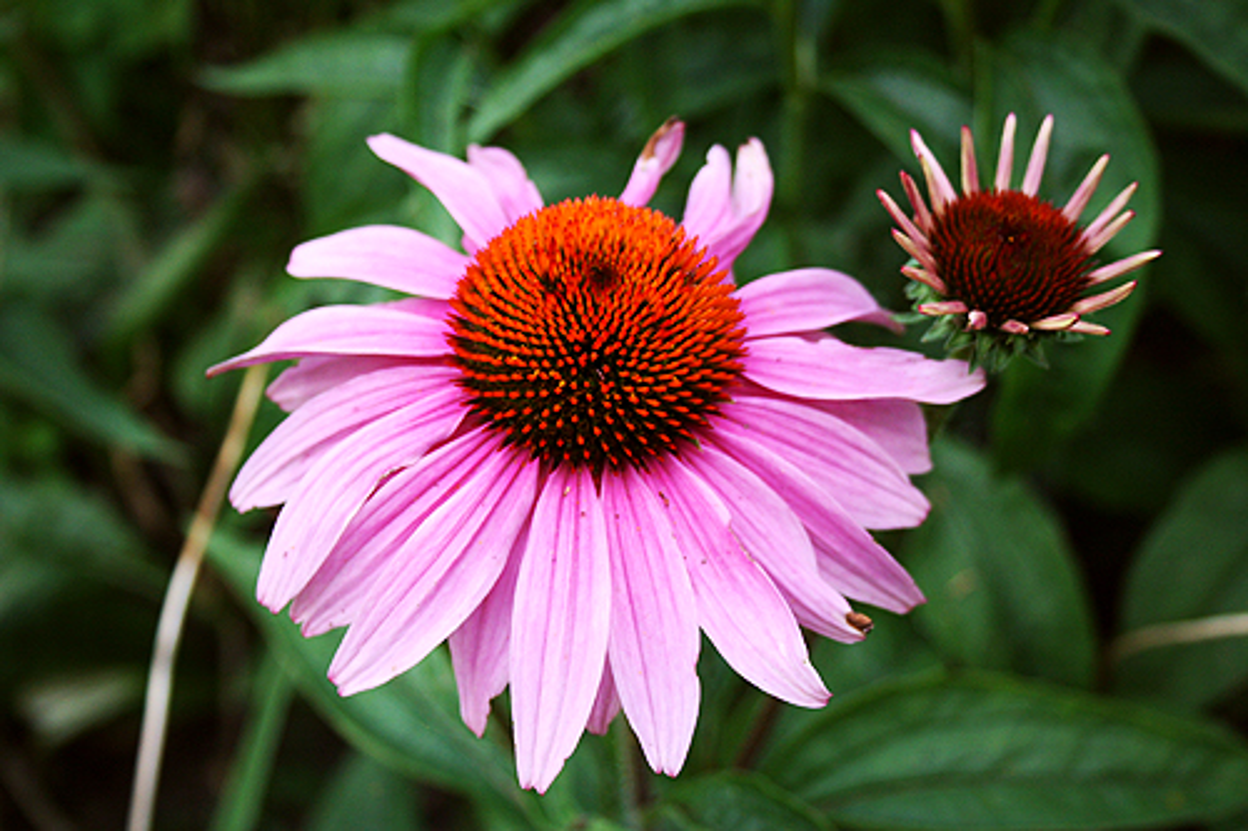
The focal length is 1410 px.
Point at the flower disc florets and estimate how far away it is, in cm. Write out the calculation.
Position in the image: (595, 335)
Endpoints: (455, 313), (740, 355)
Size in pixels = √((740 − 455)² + (355 − 313)²) = 288 px
True size ≈ 3.5 cm
Distance = focal length × true size / size in pixels = 1410 × 3.5 / 288 = 17.1 cm
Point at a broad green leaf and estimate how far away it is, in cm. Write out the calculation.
Position in the image: (1069, 160)
Endpoints: (1049, 455), (1074, 46)
Size in pixels = √((1074 − 1049)² + (455 − 46)²) = 410 px
True size ≈ 6.5 cm
Distance = focal length × true size / size in pixels = 1410 × 6.5 / 410 = 22.4 cm
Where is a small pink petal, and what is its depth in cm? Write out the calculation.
Position in the image: (560, 625)
Endpoints: (540, 792), (575, 470)
Size in pixels = √((575 − 540)² + (792 − 470)²) = 324 px
True size ≈ 3.6 cm
Distance = focal length × true size / size in pixels = 1410 × 3.6 / 324 = 15.7 cm
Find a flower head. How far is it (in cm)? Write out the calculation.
Position in the image: (587, 452)
Endpoints: (265, 445), (924, 460)
Size in pixels = √((924 − 265)² + (460 − 445)²) = 659 px
True size ≈ 7.9 cm
Distance = focal length × true size / size in pixels = 1410 × 7.9 / 659 = 16.9 cm
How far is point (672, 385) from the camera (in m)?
0.17
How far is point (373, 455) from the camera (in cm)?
16.6
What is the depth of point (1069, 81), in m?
0.24
